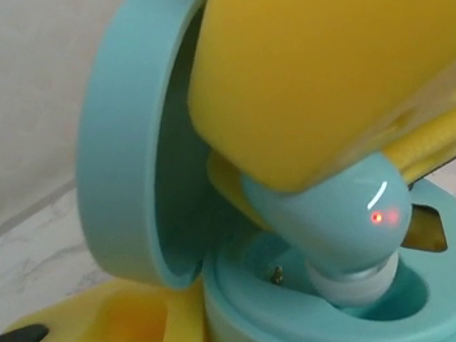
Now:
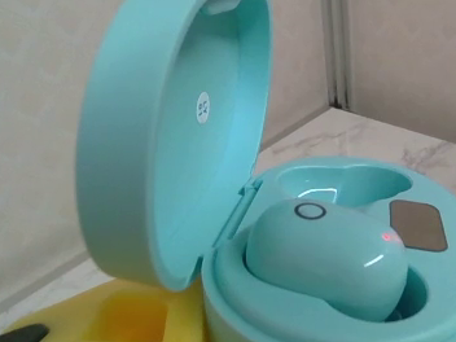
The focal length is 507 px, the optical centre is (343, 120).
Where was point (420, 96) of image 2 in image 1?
hidden
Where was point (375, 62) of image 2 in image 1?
out of view
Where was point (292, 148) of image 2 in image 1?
hidden
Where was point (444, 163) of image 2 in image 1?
hidden
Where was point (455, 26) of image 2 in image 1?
out of view
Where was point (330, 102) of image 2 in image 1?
hidden
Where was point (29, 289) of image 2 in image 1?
out of view
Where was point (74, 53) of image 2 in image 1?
out of view
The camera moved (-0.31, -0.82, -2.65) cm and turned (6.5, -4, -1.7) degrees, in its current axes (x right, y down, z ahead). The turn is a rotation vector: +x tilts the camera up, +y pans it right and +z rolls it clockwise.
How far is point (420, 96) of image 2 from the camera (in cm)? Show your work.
In image 1: hidden, so can't triangulate
Depth by eye ≈ 87.7 cm
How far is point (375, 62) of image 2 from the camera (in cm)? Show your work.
In image 1: out of view, so can't triangulate
Depth by eye ≈ 90.9 cm
